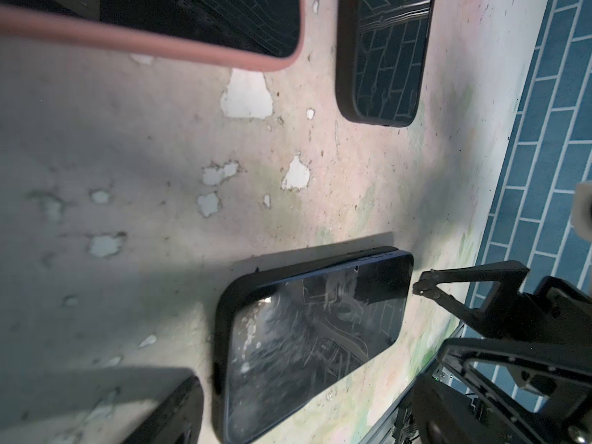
How far the fingers are from the black phone at pixel (x=383, y=28) in centimeters? -> 15.1cm
